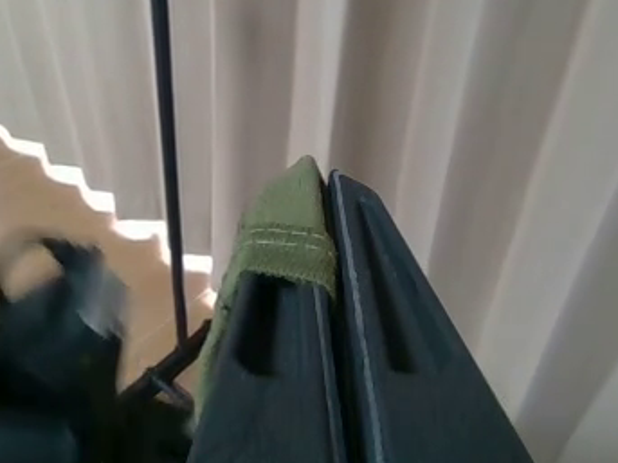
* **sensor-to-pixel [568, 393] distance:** 86.3 cm
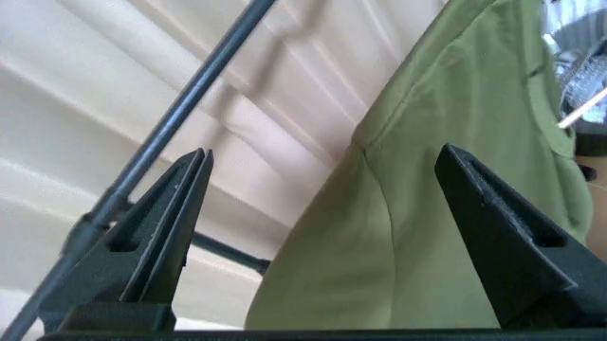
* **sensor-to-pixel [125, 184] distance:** 36.2 cm
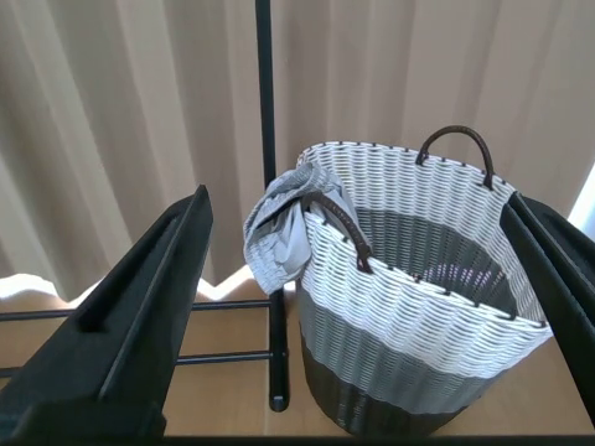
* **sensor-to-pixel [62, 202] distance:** 95.7 cm
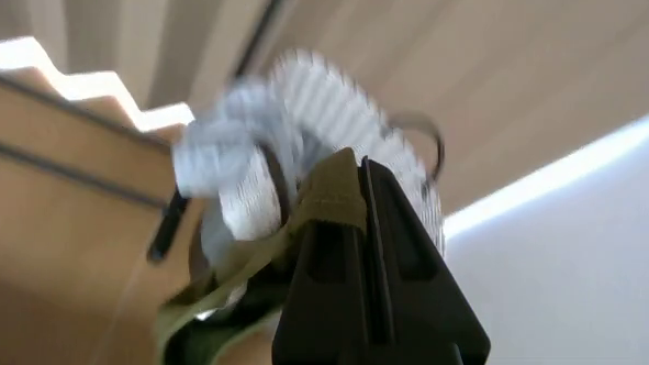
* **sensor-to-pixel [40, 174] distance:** 76.3 cm
